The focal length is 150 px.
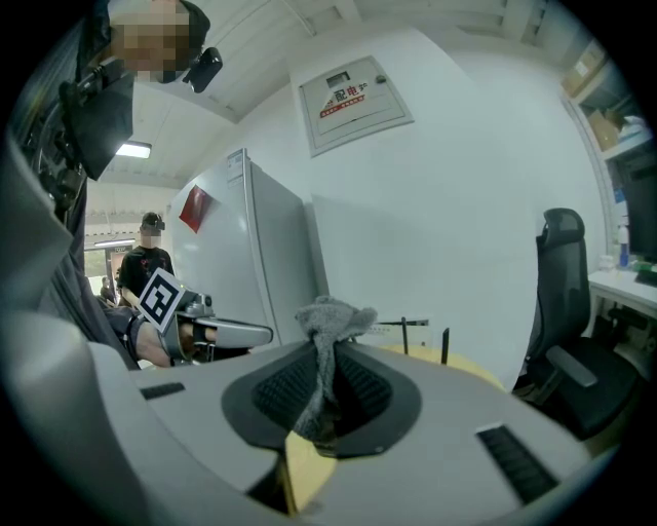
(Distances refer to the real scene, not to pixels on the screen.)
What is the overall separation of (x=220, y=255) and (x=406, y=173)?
72.2 centimetres

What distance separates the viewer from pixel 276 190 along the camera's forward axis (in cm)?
63.1

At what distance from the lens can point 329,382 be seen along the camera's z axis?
94 mm

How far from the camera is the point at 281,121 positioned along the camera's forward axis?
92.6cm

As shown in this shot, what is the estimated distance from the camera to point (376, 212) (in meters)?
0.571

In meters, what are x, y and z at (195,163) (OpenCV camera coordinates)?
(-1.874, -1.387, 1.580)

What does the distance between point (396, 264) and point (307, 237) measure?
55.5 centimetres

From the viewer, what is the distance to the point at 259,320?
1.435ft

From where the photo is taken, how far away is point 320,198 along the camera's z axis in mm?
658

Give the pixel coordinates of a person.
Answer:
(144, 262)

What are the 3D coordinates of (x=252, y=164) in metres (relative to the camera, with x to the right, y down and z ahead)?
(-0.269, -0.344, 0.468)

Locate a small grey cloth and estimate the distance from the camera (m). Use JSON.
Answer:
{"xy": [332, 322], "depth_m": 0.099}

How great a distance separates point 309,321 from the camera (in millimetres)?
100

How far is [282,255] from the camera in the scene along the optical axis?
60.9 centimetres

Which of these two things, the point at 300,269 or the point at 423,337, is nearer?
the point at 423,337

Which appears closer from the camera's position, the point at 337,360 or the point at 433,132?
the point at 337,360

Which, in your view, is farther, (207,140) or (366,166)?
(207,140)

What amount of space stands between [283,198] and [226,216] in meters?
0.319

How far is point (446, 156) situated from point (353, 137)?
0.381 m
